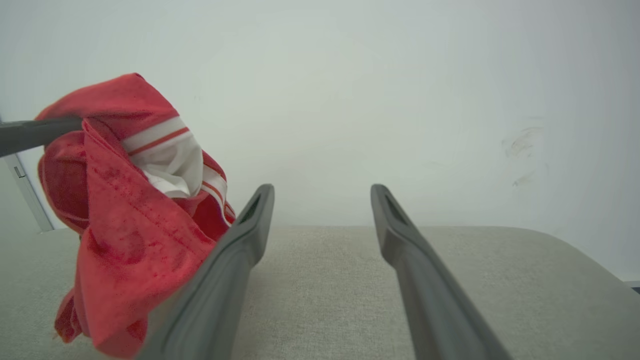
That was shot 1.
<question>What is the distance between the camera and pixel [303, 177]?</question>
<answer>Around 23.9 in</answer>
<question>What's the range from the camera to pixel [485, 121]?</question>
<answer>Around 20.5 in</answer>
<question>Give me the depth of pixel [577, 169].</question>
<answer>Around 20.9 in</answer>
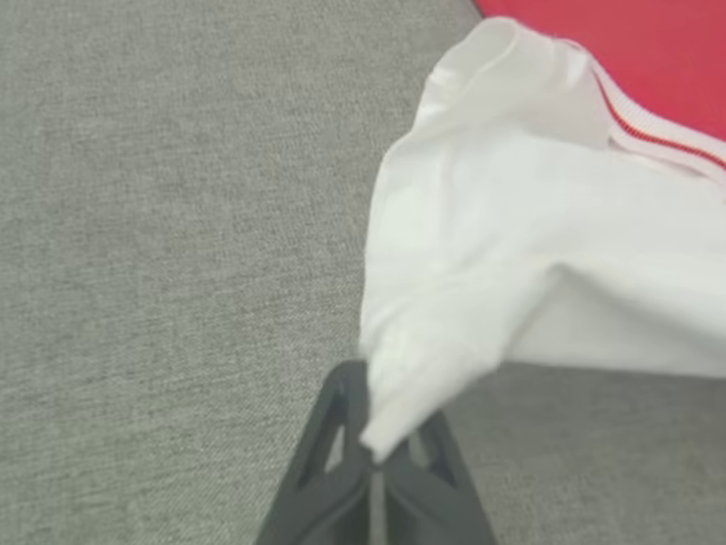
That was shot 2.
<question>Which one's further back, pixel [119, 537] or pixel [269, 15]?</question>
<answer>Pixel [269, 15]</answer>
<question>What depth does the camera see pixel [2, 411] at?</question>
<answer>Around 6.0 in</answer>
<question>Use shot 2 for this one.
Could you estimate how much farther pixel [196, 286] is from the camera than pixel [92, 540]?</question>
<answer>Around 1.5 in</answer>
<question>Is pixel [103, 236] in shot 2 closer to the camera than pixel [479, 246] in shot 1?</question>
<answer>Yes</answer>
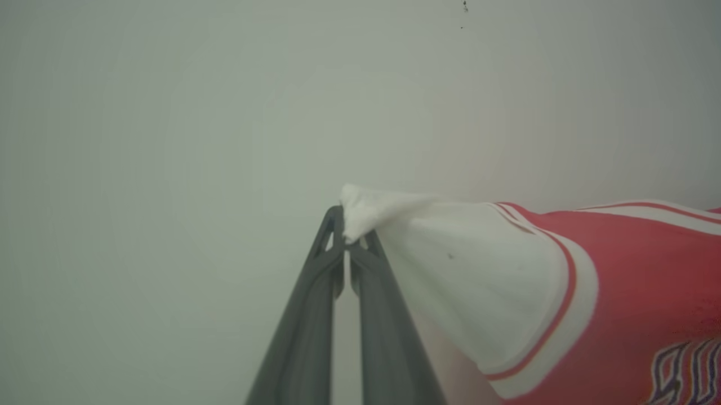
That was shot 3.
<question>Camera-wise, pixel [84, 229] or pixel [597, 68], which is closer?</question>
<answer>Pixel [84, 229]</answer>
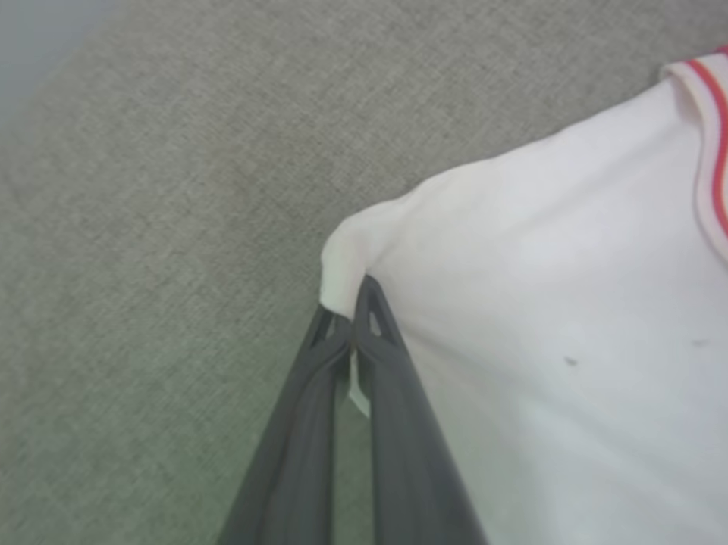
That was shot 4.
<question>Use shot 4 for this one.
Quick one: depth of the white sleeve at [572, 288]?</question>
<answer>Around 4.1 in</answer>
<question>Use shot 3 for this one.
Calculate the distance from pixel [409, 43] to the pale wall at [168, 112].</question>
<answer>Around 7.8 in</answer>
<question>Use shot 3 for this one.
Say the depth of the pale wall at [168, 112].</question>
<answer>Around 8.2 in</answer>
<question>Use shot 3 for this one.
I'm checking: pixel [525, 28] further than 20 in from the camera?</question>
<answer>No</answer>
